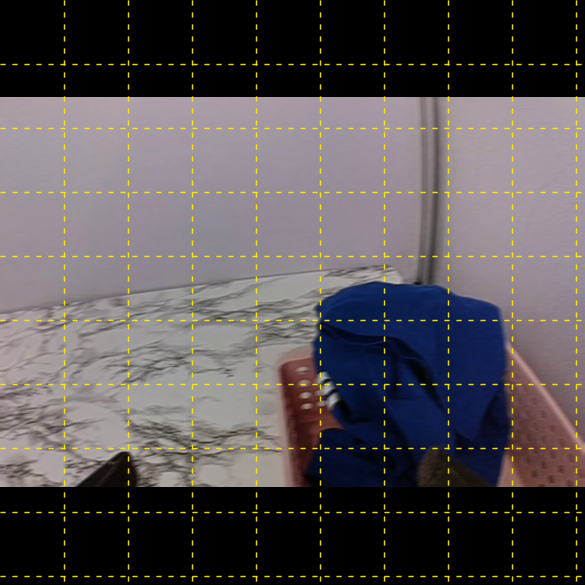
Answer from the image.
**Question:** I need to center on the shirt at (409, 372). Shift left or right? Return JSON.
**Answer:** {"answer": "right"}

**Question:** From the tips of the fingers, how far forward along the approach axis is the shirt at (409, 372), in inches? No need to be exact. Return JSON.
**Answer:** {"answer_in": 4}

